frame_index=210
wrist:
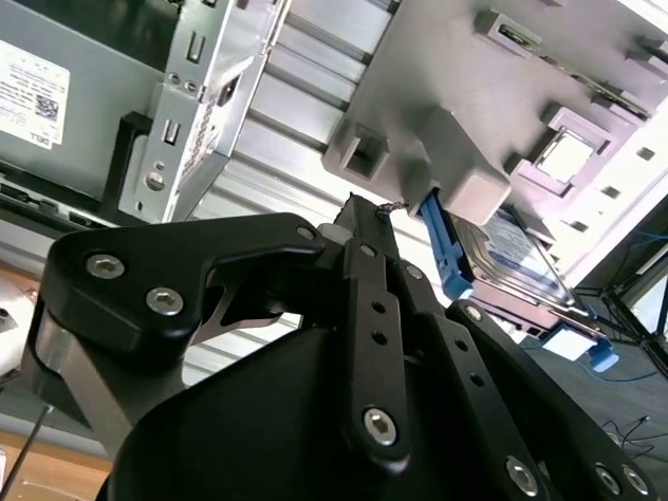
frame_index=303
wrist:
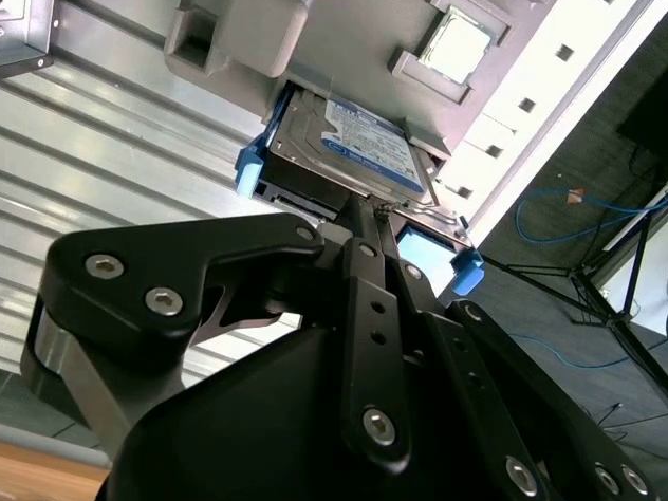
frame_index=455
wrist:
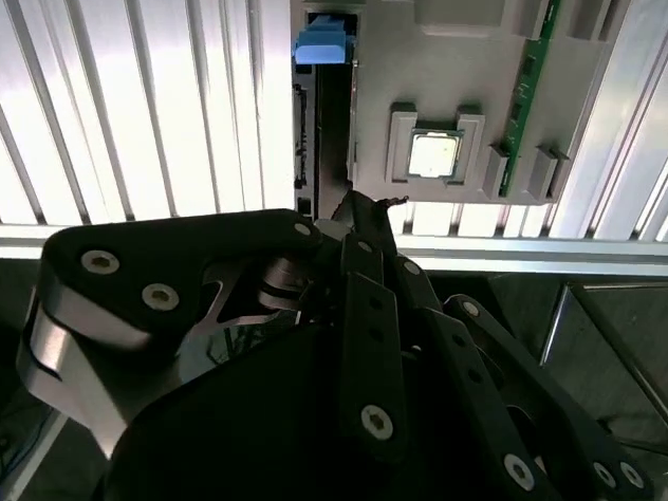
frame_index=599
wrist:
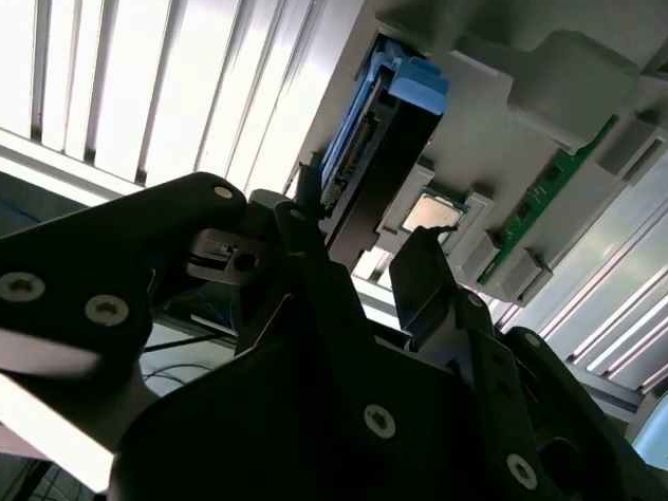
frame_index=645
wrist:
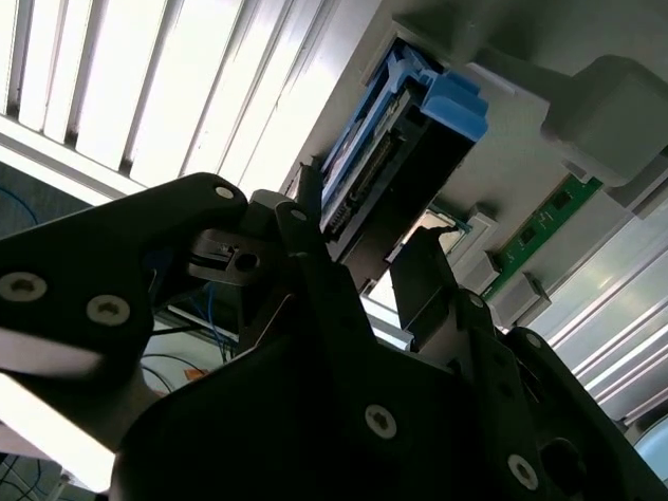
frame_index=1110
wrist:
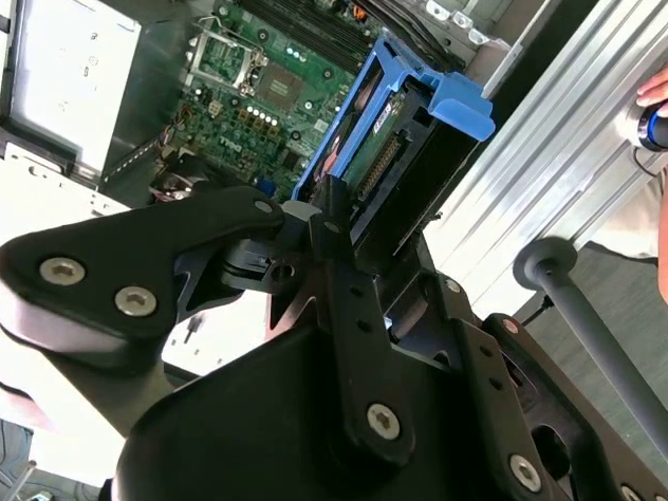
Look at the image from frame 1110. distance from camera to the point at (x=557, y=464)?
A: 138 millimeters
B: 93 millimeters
B

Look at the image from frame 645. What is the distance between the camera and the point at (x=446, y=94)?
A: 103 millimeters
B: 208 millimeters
A

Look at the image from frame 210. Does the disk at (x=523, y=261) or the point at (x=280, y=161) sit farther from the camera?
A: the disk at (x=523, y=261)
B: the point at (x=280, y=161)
B

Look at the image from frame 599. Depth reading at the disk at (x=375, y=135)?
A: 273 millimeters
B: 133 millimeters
B

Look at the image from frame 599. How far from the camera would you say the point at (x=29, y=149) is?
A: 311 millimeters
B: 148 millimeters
A

